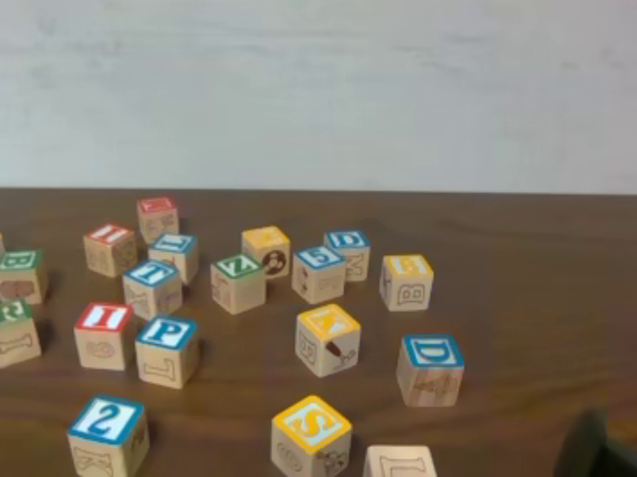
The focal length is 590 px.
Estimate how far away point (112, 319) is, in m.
0.361
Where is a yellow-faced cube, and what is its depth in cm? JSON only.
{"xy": [308, 427], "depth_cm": 28.2}
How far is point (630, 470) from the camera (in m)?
0.079
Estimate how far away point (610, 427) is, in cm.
32.1
